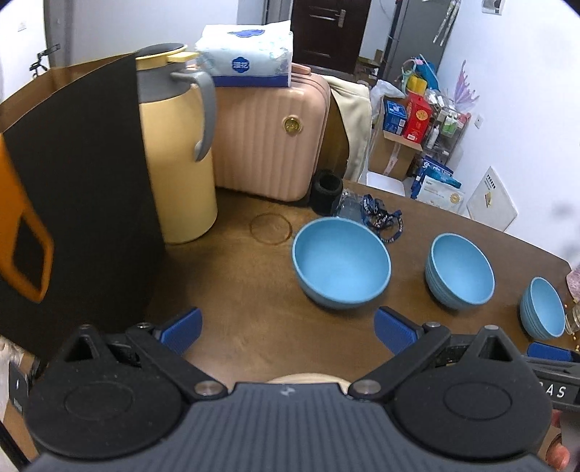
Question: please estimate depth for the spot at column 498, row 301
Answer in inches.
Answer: The estimated depth of the spot at column 498, row 301 from the camera is 17.7 in.

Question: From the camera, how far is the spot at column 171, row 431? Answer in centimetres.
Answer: The estimated depth of the spot at column 171, row 431 from the camera is 4.2 cm.

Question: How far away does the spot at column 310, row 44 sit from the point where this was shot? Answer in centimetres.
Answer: The spot at column 310, row 44 lies at roughly 365.9 cm from the camera.

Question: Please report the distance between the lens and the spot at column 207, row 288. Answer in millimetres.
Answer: The distance between the lens and the spot at column 207, row 288 is 402 mm.

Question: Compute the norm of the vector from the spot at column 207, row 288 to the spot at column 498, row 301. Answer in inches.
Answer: Between the spot at column 207, row 288 and the spot at column 498, row 301, the distance is 22.9 in.

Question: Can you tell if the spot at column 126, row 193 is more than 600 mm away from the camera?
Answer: no

